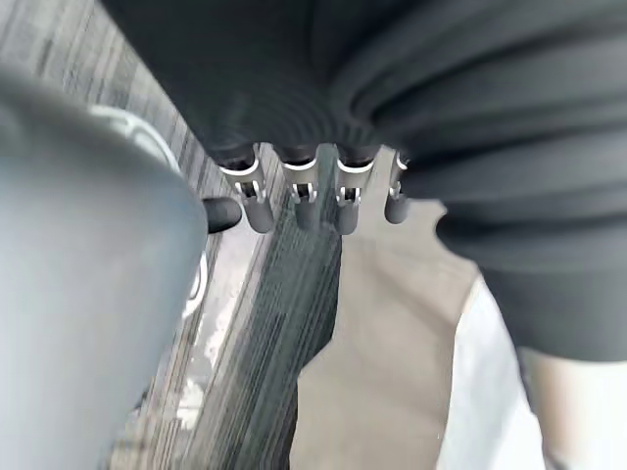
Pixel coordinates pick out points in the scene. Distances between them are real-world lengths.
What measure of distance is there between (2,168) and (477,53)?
0.506 ft

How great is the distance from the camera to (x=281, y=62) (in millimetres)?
64

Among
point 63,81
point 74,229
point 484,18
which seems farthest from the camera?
point 63,81

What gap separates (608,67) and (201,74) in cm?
7.8

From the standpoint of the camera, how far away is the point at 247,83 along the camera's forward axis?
0.234 ft

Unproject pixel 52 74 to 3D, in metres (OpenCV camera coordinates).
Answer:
(-0.464, -0.292, 0.507)

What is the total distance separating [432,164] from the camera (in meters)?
0.067

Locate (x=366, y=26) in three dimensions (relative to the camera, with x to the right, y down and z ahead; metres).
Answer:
(0.008, -0.038, 0.052)

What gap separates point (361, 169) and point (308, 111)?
0.196ft

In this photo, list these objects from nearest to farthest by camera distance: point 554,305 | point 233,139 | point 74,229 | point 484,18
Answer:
1. point 484,18
2. point 554,305
3. point 233,139
4. point 74,229

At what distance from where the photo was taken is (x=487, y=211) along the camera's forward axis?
2.54 inches

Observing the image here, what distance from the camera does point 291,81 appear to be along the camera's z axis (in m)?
0.069

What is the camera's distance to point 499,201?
0.198ft

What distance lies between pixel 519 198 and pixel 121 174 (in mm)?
165

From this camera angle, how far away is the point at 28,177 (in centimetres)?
11.3

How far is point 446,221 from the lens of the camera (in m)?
0.077

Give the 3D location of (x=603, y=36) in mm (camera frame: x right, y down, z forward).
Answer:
(41, -30, 42)

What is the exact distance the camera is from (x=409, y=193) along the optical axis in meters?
0.075

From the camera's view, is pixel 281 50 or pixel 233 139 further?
pixel 233 139

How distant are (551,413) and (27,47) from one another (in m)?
0.795

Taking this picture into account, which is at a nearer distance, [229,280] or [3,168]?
[3,168]

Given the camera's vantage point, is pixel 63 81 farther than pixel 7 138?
Yes
